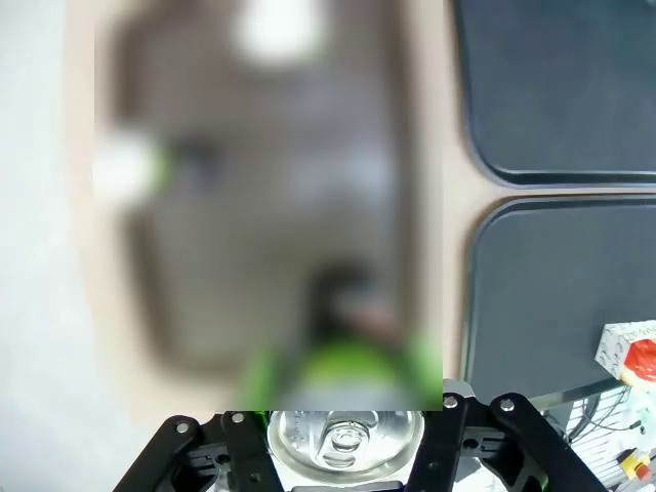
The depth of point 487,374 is 15 inches.
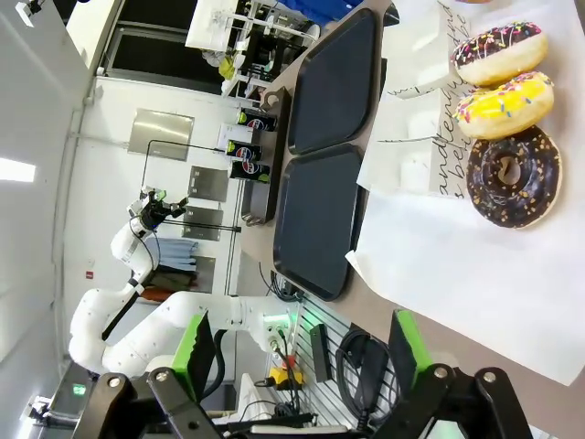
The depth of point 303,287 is 25 inches.
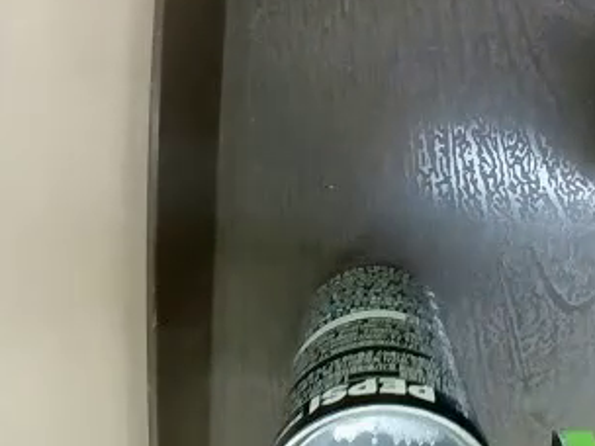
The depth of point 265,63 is 9 inches.
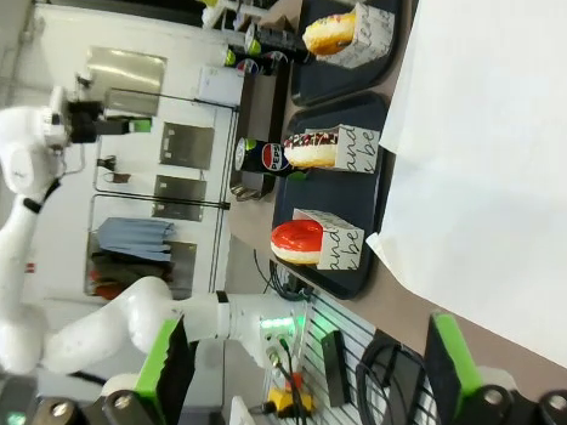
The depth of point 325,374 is 34 inches.
